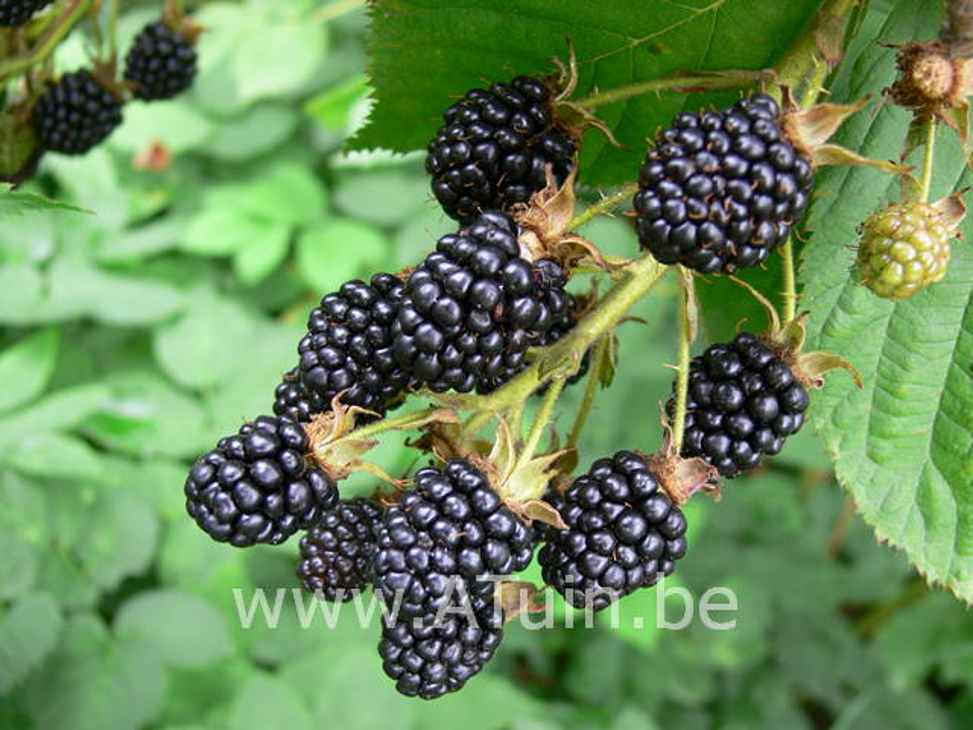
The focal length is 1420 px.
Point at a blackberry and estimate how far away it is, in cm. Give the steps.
Position in the image: (721, 187)
Edges: (651, 251), (783, 134)
Size in pixels = √((783 - 651)² + (251 - 134)²) = 176 px
Physical size ≈ 2.0 cm
Depth = focal length × physical size / size in pixels = 1420 × 2.0 / 176 = 16.1 cm
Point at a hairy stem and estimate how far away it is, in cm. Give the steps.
Position in the image: (683, 367)
Edges: (678, 452), (690, 274)
Size in pixels = √((690 - 678)² + (452 - 274)²) = 178 px
Physical size ≈ 2.3 cm
Depth = focal length × physical size / size in pixels = 1420 × 2.3 / 178 = 18.3 cm
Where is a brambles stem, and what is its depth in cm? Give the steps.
Position in the image: (672, 85)
Edges: (572, 102), (763, 73)
Size in pixels = √((763 - 572)² + (102 - 73)²) = 193 px
Physical size ≈ 2.6 cm
Depth = focal length × physical size / size in pixels = 1420 × 2.6 / 193 = 19.1 cm
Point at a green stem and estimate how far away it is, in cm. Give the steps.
Position in the image: (569, 342)
Edges: (462, 409), (666, 266)
Size in pixels = √((666 - 462)² + (409 - 266)²) = 249 px
Physical size ≈ 3.3 cm
Depth = focal length × physical size / size in pixels = 1420 × 3.3 / 249 = 18.8 cm
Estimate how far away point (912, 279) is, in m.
0.178
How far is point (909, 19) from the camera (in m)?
0.196
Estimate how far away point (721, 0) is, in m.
0.202
